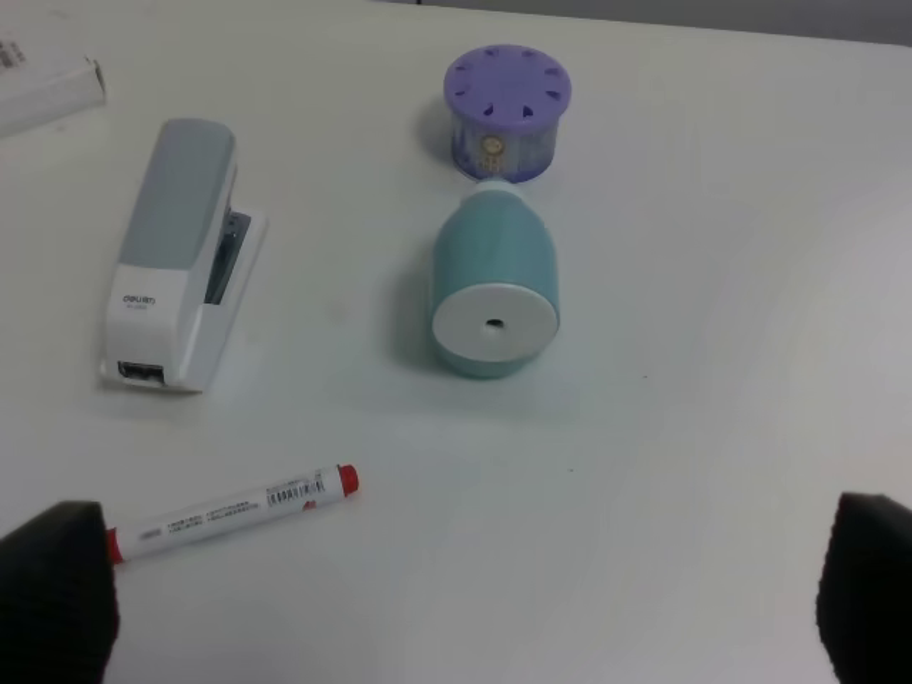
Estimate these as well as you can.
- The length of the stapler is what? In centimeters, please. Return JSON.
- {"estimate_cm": 14.1}
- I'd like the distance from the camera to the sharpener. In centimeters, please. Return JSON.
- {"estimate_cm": 38.2}
